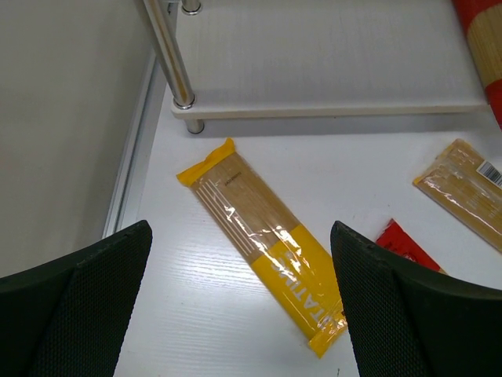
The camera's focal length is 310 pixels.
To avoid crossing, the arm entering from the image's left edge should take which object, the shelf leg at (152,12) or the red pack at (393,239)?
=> The shelf leg.
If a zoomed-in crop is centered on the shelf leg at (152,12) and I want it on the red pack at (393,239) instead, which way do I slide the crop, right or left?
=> Right.
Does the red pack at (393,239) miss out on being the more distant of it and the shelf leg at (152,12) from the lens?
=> No.
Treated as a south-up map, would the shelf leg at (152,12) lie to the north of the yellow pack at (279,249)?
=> No.
